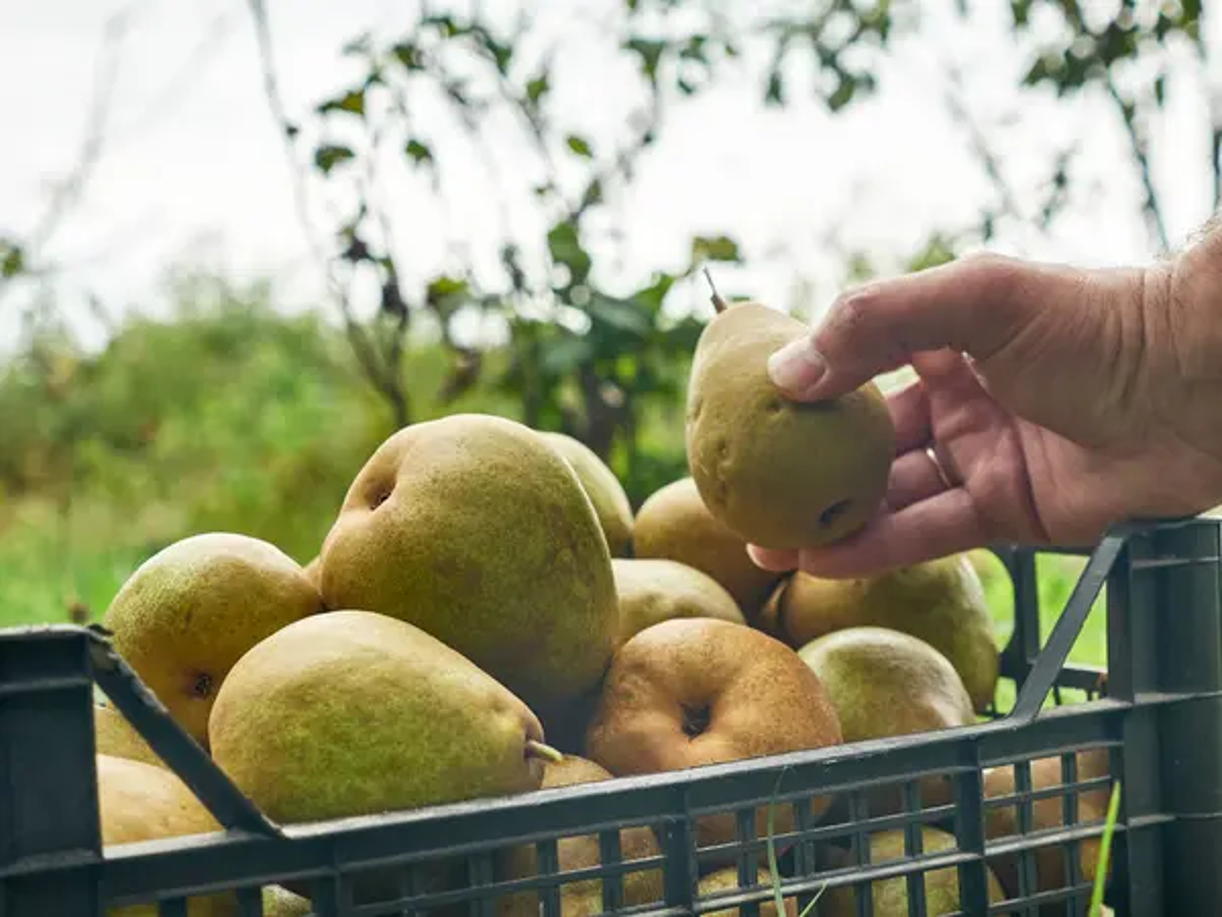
Question: Is the brown russet pear located at x=369, y=724 less than 300 mm from the camera?
(1) Yes
(2) No
Answer: 2

Question: If I'm looking through this camera, how far away is the pear held in hand located at x=781, y=439?
(1) 1186 mm
(2) 772 mm
Answer: 2

Question: Which is closer to the camera if you compare point x=13, y=697 and point x=742, y=439?
(1) point x=742, y=439
(2) point x=13, y=697
Answer: 2

Question: Please tell me the depth of point x=1202, y=253 as seen from the camera.
(1) 409 mm
(2) 1361 mm
(3) 747 mm
Answer: 3

Question: What's the camera's distance to point x=740, y=375?
(1) 1564 mm
(2) 1110 mm
(3) 788 mm
(4) 2204 mm
Answer: 3

